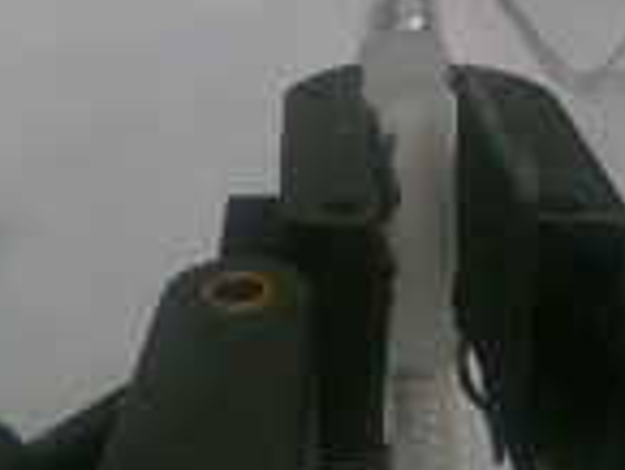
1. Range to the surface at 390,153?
~9.8 cm
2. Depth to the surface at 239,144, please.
~18.1 cm
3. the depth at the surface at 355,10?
~20.3 cm
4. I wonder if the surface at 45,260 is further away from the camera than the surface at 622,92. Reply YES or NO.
NO
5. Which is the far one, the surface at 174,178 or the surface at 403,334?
the surface at 174,178
